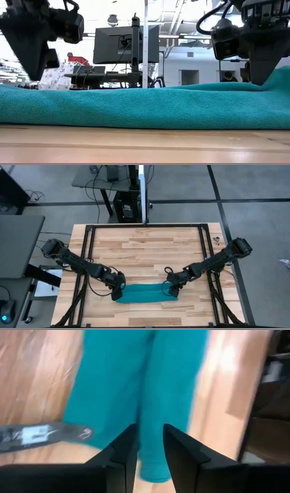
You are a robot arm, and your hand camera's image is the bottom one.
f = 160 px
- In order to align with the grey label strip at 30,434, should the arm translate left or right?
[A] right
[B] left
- B
